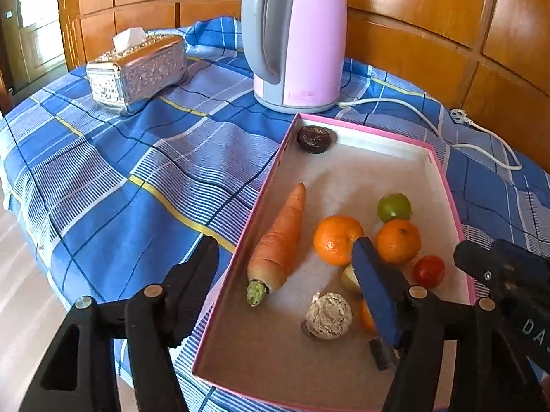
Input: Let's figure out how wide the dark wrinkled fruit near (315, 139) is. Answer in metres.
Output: 0.043 m
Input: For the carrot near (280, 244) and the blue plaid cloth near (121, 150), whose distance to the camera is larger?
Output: the blue plaid cloth
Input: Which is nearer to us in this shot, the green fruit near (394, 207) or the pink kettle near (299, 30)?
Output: the green fruit
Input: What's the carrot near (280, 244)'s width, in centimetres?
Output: 3.0 cm
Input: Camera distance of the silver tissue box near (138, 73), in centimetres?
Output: 33.9 cm
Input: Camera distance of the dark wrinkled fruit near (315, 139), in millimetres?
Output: 294 mm
